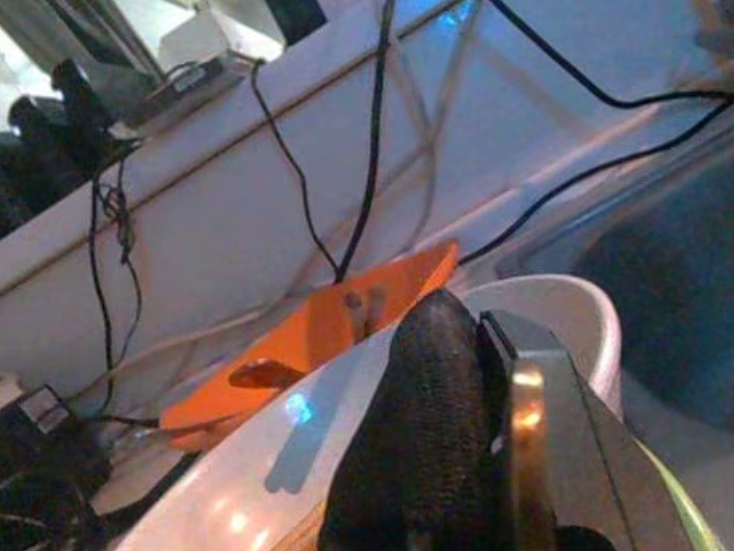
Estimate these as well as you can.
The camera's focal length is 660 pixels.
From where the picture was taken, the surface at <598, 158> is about 545 millimetres away.
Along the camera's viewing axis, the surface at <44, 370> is 651 millimetres out.
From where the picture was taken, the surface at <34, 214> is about 672 millimetres away.
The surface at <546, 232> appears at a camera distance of 516 millimetres.
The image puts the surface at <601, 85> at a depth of 526 millimetres.
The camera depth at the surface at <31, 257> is 612 millimetres.
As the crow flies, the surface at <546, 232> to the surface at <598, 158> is 90 millimetres.
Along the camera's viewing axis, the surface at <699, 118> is 520 millimetres out.
